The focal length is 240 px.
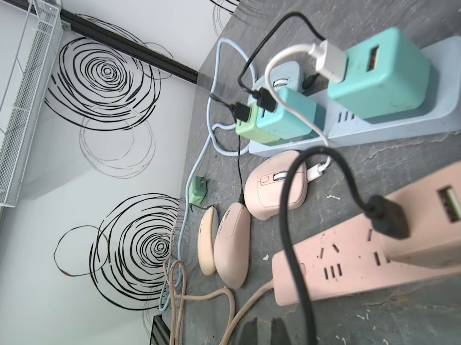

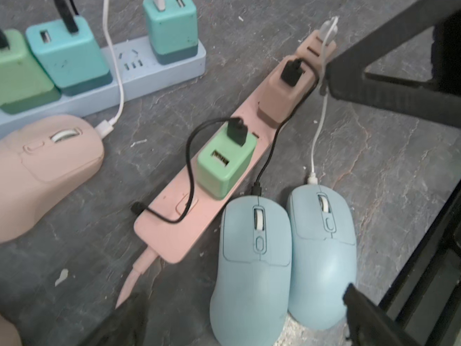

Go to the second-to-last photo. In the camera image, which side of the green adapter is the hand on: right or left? left
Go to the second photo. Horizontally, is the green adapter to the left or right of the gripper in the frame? left
